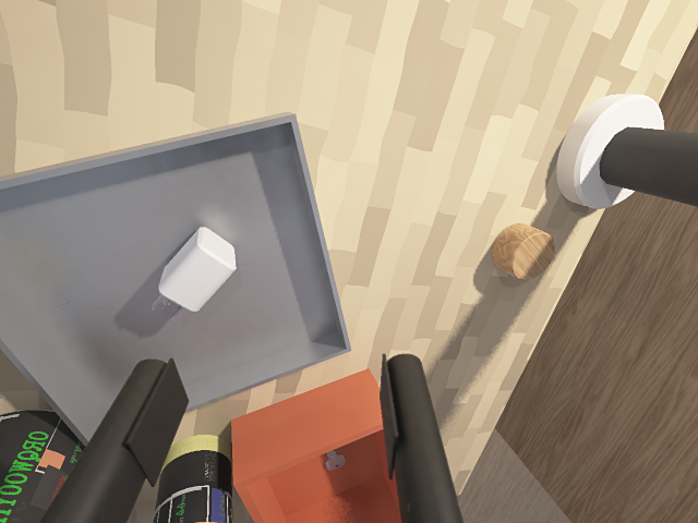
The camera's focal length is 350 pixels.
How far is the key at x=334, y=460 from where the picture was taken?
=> about 35.1cm
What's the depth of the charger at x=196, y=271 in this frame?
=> about 19.6cm
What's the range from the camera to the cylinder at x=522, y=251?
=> about 28.7cm
